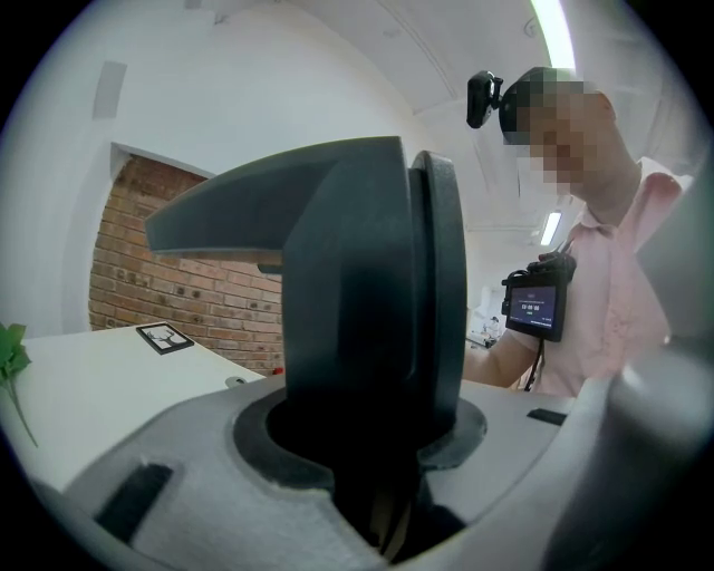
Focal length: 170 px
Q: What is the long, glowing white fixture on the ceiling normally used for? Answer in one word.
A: Lighting
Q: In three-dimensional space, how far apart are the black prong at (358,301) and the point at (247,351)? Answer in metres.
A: 1.044 meters
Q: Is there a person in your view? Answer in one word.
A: Yes
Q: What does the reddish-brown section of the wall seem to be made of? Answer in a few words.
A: Bricks with mortar
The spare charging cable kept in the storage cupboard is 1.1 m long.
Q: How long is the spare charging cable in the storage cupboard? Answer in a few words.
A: 1.1 m
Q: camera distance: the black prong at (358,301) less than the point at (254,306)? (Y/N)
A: Y
